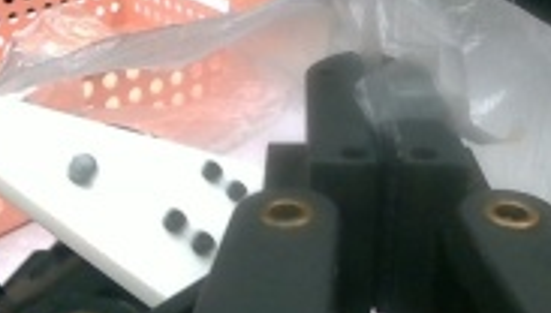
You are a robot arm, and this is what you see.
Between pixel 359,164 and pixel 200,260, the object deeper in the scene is pixel 200,260.
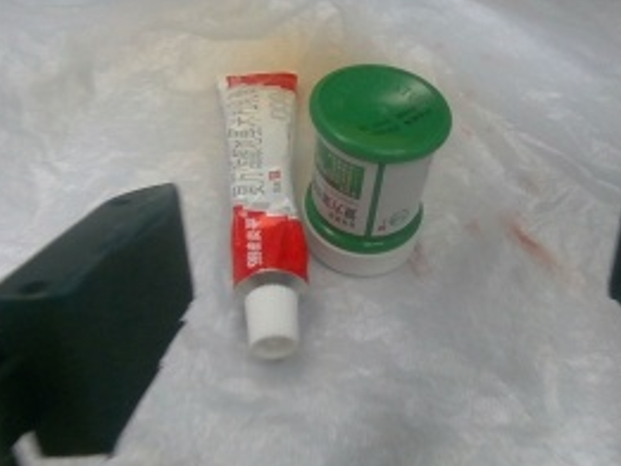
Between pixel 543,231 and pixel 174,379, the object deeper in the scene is pixel 543,231.
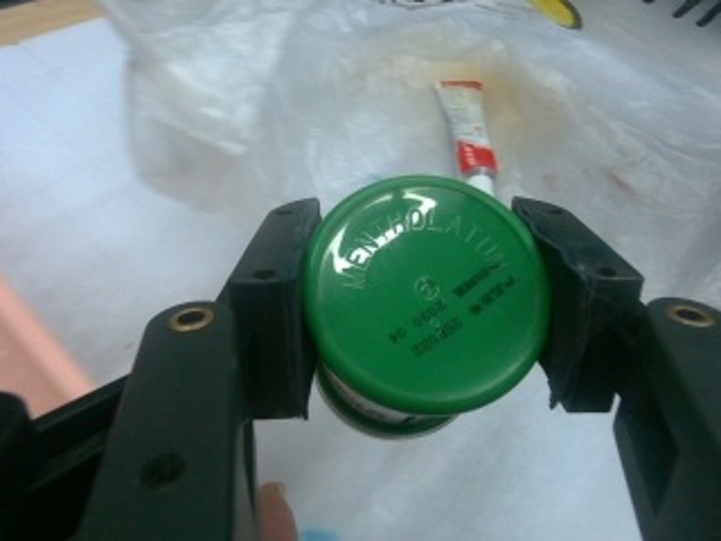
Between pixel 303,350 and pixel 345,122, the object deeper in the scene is pixel 345,122.
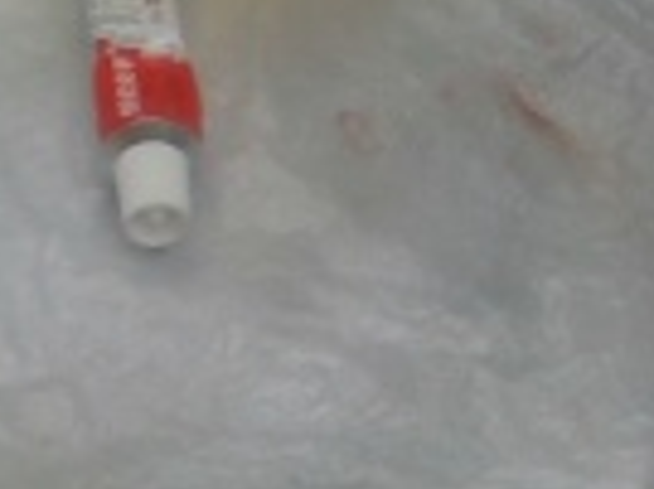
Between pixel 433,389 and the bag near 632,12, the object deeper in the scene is the bag near 632,12.
